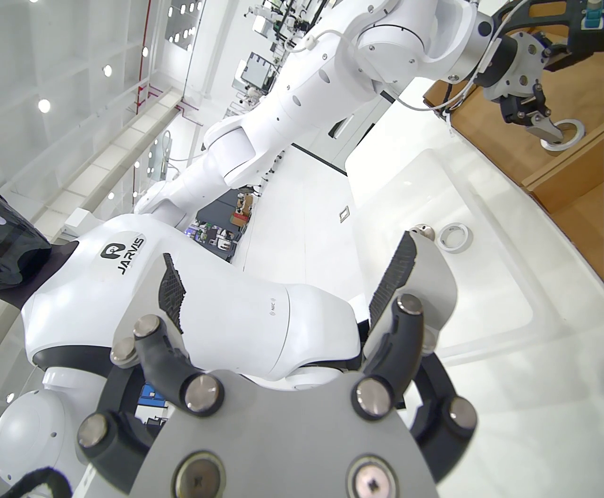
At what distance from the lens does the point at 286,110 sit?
31.9 cm

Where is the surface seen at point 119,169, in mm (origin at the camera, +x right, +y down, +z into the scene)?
(-3551, -1469, 4608)

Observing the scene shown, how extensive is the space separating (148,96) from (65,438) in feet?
23.964

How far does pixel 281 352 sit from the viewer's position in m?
0.454

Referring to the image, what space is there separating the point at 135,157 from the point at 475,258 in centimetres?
615.7

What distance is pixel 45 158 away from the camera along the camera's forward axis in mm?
3582

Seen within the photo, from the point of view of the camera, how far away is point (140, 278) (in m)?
0.345

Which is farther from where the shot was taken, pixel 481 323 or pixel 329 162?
pixel 329 162

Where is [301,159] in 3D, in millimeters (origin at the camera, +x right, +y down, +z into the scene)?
(164, -1407, 3937)

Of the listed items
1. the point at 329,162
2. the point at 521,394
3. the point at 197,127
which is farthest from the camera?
the point at 197,127

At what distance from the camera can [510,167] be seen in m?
0.319

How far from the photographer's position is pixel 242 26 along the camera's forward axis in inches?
169.72

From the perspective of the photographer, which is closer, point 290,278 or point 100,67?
point 290,278

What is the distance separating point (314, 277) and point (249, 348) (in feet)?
5.891

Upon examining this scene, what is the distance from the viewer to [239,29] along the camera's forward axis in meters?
4.363

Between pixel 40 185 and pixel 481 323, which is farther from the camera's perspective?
pixel 40 185

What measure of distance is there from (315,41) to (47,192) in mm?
5864

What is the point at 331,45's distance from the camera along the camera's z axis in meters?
0.248

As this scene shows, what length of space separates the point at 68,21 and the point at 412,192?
5.410 meters

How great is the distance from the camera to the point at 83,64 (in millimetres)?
3575

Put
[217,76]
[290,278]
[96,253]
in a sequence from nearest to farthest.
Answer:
[96,253], [290,278], [217,76]

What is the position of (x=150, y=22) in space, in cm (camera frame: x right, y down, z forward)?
(-286.5, -445.2, 431.1)

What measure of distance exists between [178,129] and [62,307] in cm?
667.9
